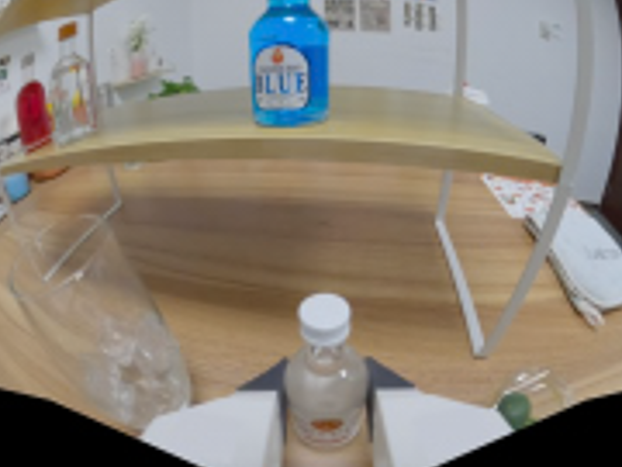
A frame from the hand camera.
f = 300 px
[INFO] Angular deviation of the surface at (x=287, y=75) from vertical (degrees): 1°
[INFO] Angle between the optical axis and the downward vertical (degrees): 56°
